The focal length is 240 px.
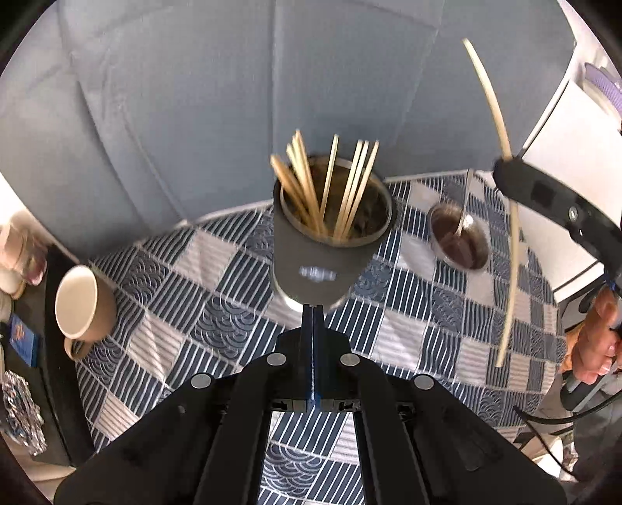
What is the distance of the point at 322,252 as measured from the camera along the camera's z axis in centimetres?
19.3

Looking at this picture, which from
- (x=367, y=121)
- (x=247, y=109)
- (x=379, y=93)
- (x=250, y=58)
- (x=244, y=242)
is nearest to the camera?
(x=250, y=58)

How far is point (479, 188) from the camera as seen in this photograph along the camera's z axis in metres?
0.488

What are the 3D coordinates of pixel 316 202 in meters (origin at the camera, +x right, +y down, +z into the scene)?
(0.006, -0.048, 0.225)

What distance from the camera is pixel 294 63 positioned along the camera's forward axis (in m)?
0.184

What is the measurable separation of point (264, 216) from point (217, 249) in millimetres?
90

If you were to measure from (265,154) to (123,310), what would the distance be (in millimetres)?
304

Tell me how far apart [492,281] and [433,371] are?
23.5 cm

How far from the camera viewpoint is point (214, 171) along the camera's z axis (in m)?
0.281

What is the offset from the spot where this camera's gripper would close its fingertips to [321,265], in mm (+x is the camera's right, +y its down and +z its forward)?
(11, -23, 79)

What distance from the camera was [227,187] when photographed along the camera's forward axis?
0.315 m

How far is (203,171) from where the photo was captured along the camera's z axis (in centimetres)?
27.2

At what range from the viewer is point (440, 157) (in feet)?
1.375

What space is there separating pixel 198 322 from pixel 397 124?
402 millimetres

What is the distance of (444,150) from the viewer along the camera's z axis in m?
0.397

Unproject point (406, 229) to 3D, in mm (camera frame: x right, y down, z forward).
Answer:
(170, -40, 394)

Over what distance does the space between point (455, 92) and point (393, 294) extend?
342 mm

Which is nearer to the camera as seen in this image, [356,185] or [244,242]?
[356,185]

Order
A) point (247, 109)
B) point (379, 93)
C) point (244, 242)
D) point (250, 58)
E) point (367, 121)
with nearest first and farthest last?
point (250, 58), point (247, 109), point (379, 93), point (367, 121), point (244, 242)

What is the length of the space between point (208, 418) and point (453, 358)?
38.2cm

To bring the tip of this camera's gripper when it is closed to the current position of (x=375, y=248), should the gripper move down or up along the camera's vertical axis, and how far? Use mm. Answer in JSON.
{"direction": "up", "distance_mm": 38}

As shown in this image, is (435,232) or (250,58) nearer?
(250,58)

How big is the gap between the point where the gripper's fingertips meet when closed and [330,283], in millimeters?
111

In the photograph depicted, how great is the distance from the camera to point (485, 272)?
0.383 meters

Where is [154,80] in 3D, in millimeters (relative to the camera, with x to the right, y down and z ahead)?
(-143, -158, 141)

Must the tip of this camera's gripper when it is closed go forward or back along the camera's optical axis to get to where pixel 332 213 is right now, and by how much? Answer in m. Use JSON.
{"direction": "forward", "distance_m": 0.121}
